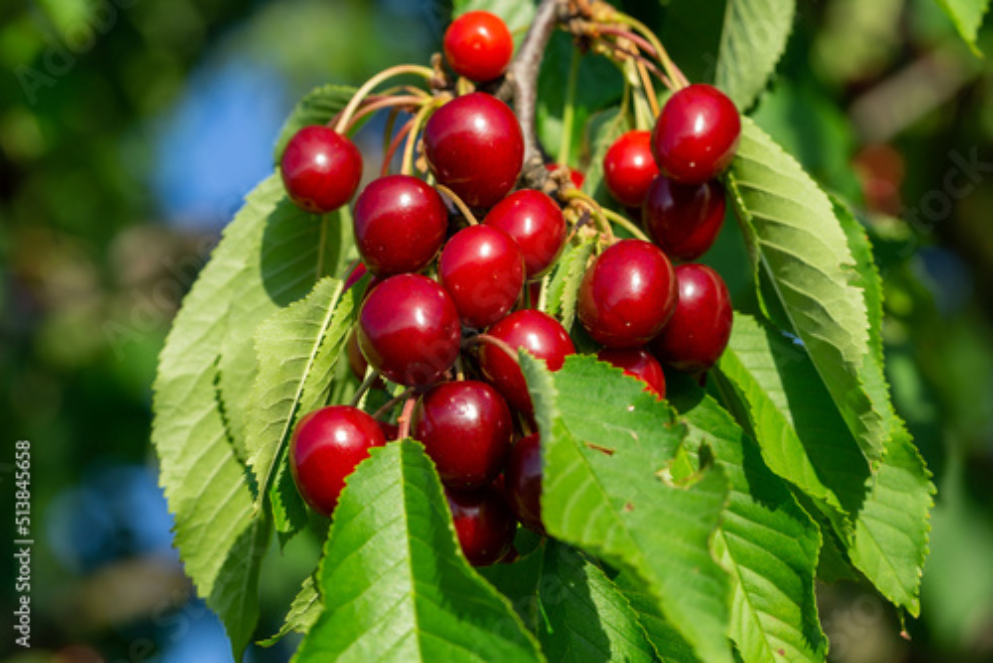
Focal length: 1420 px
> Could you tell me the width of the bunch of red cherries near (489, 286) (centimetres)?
approx. 7.9 centimetres
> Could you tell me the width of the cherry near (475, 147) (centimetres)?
approx. 2.1 centimetres
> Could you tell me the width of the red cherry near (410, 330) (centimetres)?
approx. 1.9 centimetres
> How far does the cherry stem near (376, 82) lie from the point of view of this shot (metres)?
approx. 0.297 metres
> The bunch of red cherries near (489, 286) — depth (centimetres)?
approx. 24.7 centimetres
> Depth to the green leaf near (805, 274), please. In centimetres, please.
approx. 27.5 centimetres
